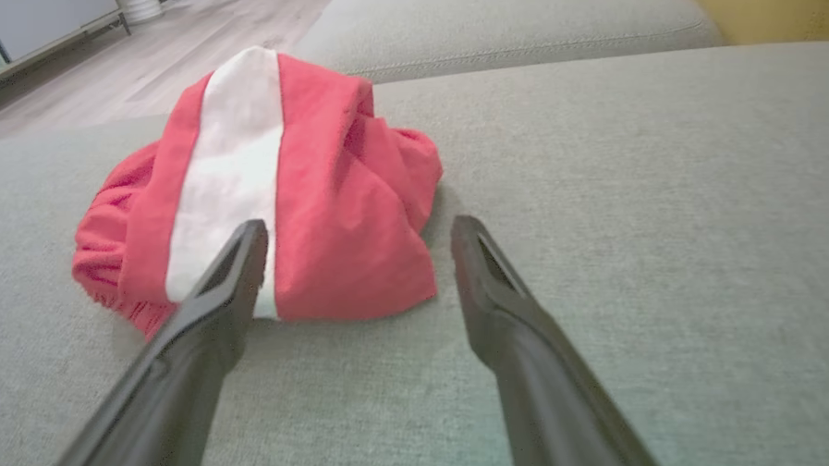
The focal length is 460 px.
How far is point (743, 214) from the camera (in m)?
0.19
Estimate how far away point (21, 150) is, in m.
0.47
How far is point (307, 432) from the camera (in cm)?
15.9
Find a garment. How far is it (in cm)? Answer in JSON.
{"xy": [275, 153], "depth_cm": 19.1}
